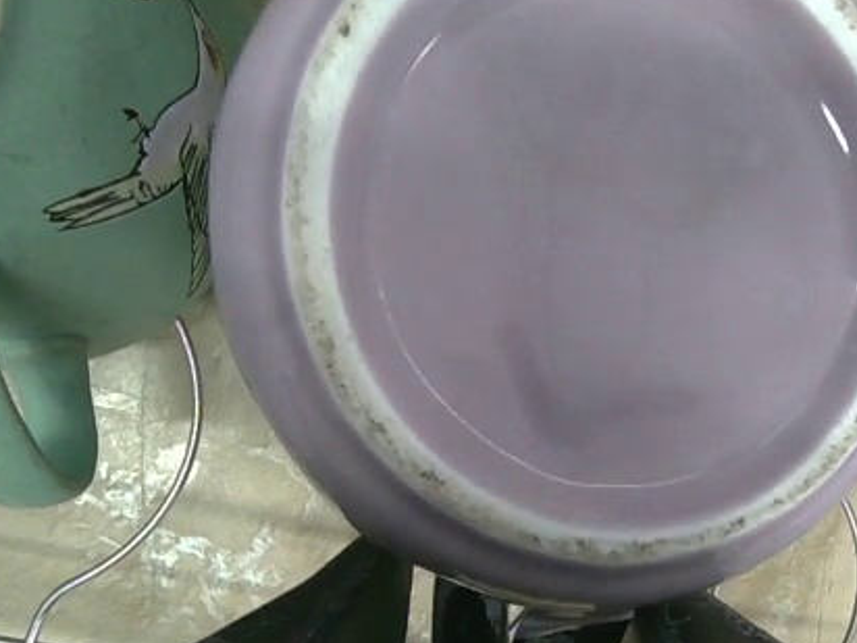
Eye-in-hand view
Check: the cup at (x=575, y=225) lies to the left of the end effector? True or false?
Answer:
False.
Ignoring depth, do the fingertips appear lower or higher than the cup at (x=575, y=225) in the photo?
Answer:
Lower.
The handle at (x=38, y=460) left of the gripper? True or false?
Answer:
True.
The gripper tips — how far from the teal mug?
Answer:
10.0 centimeters.
